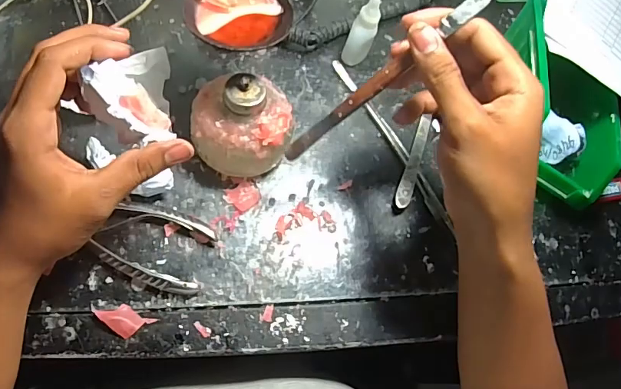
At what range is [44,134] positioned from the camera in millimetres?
221

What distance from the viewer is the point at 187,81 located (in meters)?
0.389

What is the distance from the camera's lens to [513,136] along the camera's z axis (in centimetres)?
24.6

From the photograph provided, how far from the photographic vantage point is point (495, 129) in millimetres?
245

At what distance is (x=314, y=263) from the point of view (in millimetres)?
355

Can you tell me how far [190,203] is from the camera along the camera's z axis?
0.352 meters

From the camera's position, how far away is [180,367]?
1.371 feet

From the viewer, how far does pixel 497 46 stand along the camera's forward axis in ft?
0.848
